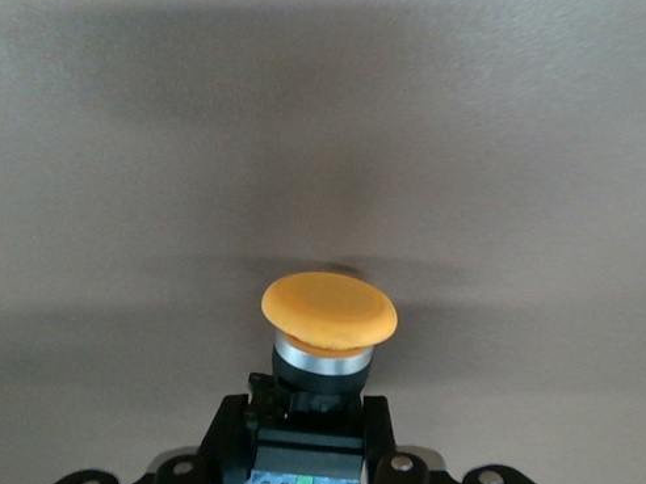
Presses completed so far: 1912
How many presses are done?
1912 presses have been completed so far.

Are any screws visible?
Yes, there are screws on the black bracket.

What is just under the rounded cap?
A silver ring

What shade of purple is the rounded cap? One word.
Yellow

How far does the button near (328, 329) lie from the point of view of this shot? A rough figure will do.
14cm

